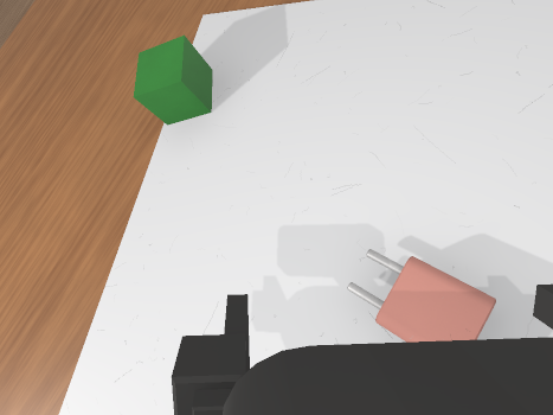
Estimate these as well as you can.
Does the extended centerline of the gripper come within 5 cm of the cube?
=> No.
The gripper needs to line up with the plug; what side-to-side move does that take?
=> 2.7 cm to the right.
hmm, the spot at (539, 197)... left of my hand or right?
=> Right.
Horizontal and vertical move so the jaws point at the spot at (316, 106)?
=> 0.3 cm to the left; 7.0 cm up.
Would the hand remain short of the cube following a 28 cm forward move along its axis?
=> No.
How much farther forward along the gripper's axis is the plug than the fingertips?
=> 2.6 cm.
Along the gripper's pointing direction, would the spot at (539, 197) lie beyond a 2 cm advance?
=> Yes.
